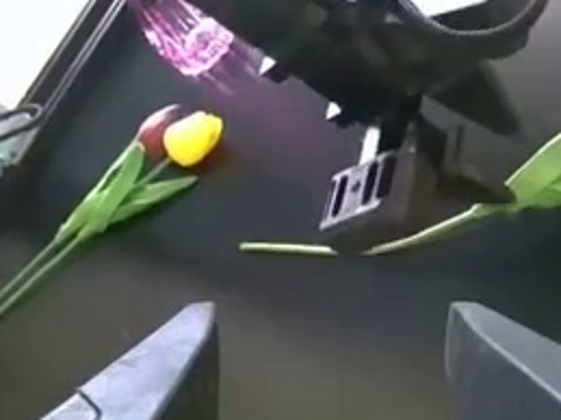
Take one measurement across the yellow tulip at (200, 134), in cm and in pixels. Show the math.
Real span ~ 4.8 cm
Opposite edges: (168, 153), (221, 123)
Span in the image = sqrt((221 - 168)**2 + (153 - 123)**2) = 61 px
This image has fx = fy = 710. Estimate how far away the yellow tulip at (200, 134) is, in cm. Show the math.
Distance = focal length * real span / span in the image = 710 * 4.8 / 61 = 55.9 cm
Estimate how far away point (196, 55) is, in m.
0.602
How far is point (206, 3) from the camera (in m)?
0.292
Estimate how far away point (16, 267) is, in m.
0.651
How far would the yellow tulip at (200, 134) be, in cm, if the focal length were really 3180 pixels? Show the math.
Distance = focal length * real span / span in the image = 3180 * 4.8 / 61 = 250.2 cm
